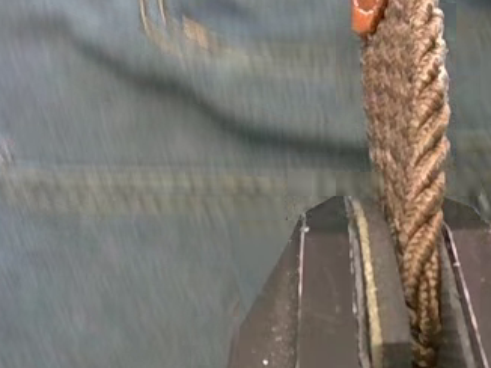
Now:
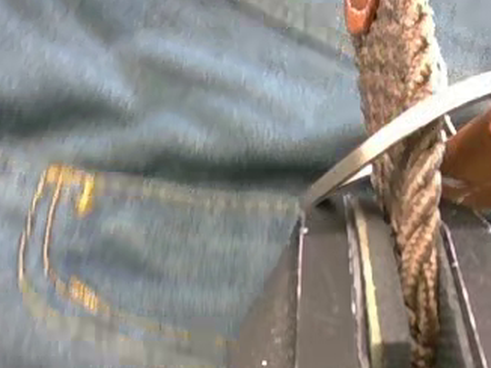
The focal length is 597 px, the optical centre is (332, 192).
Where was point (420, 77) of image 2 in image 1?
on the gripper
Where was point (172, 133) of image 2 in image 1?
out of view
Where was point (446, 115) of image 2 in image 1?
moved
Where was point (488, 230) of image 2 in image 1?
on the gripper
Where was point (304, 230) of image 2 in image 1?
on the gripper
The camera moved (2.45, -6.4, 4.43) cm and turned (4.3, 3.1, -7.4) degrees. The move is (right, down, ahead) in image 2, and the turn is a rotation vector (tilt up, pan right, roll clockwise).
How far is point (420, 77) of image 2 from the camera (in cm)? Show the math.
Match in image 1: it moves with the camera, so can't triangulate
Estimated depth ≈ 7.1 cm
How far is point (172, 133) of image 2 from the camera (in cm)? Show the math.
Match in image 1: out of view, so can't triangulate
Estimated depth ≈ 15.4 cm
